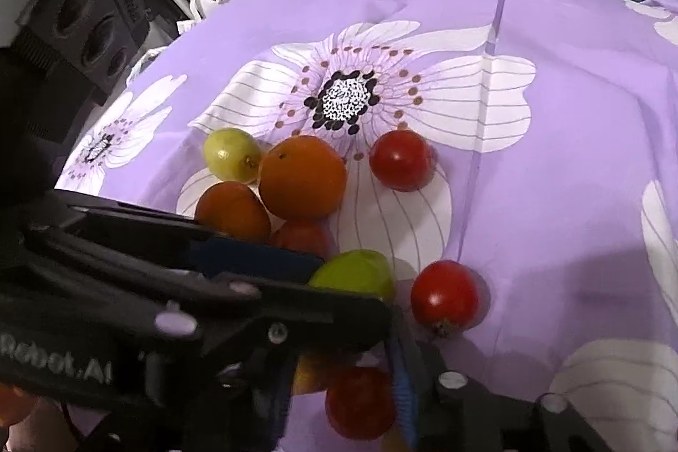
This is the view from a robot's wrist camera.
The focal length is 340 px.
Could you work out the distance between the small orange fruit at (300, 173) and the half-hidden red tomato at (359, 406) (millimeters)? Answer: About 105 millimeters.
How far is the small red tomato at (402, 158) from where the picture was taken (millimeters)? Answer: Looks like 166 millimeters.
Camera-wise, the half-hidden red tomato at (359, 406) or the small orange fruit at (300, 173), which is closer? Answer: Going with the half-hidden red tomato.
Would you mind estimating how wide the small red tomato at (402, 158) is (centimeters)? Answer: I'd put it at 3.4 centimeters.
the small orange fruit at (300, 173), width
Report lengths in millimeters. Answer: Approximately 43 millimeters.
